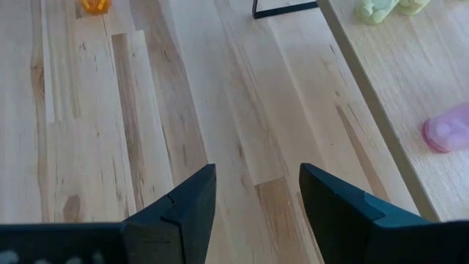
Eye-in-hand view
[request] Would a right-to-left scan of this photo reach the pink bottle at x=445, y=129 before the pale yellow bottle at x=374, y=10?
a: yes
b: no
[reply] a
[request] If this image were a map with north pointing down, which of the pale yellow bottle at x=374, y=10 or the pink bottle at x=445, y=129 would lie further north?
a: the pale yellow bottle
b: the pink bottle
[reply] b
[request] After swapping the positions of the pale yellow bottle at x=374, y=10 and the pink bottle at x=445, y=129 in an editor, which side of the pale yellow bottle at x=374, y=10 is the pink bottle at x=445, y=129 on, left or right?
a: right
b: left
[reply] b
